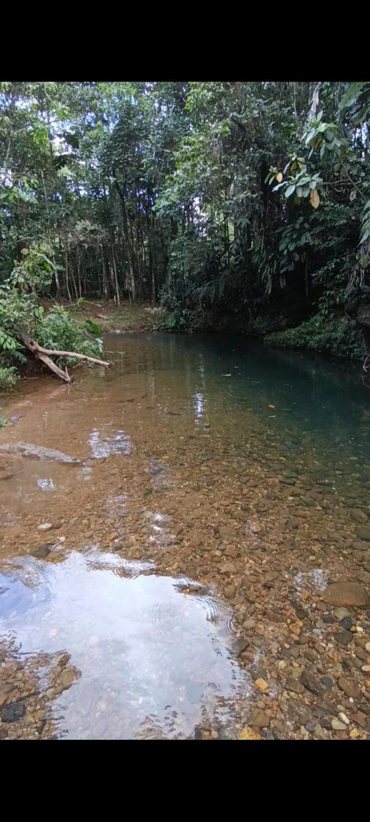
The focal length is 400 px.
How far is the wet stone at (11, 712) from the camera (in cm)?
178.8
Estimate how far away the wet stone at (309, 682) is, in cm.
194.0
